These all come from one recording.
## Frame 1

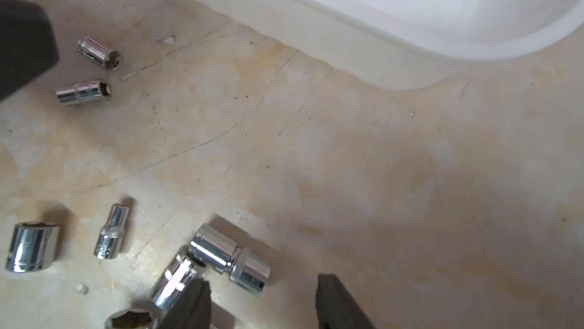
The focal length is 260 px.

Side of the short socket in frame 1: left.
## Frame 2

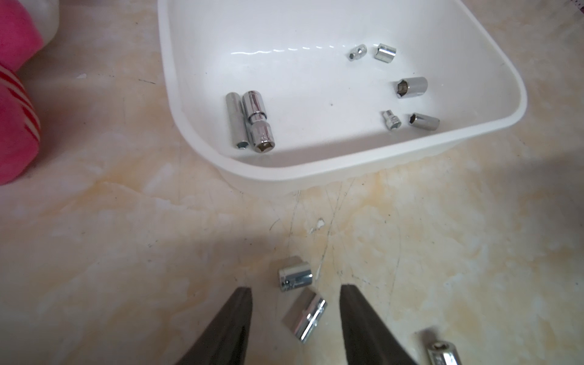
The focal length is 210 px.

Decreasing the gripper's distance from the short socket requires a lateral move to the right.
